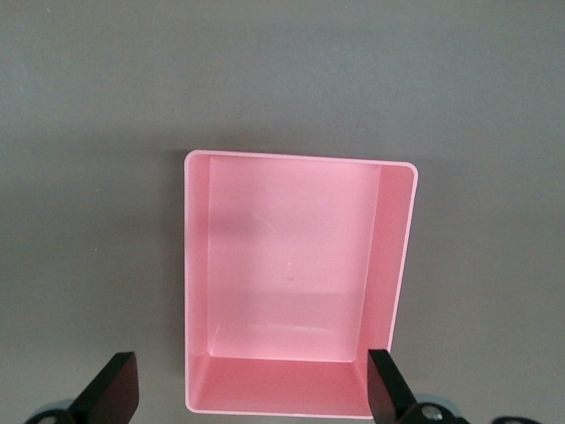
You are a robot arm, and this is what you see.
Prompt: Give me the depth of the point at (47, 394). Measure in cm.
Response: 57.3 cm

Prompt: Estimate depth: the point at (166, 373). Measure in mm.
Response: 569 mm

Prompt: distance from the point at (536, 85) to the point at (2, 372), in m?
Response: 0.828 m

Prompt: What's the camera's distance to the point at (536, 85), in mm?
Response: 480 mm

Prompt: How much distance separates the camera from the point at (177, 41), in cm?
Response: 45.8 cm

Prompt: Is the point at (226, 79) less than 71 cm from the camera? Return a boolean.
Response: true

